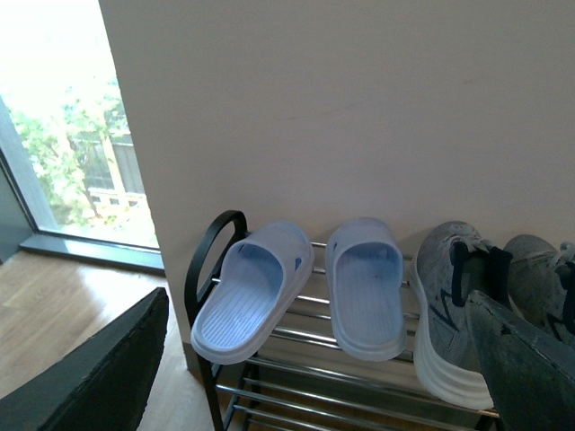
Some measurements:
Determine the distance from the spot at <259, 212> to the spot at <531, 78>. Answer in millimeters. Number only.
411

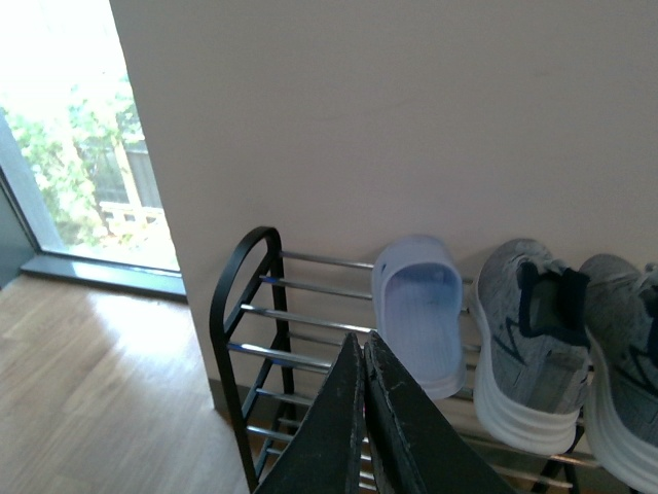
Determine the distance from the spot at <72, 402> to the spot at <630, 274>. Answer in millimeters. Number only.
1168

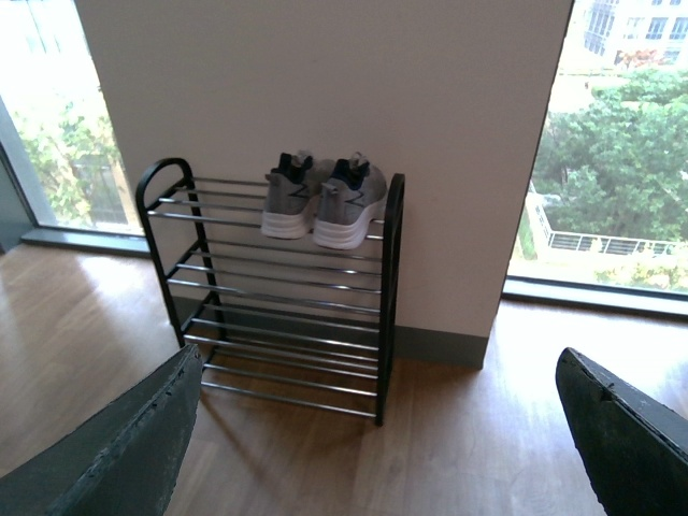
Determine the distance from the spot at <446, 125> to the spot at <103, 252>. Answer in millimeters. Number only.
1495

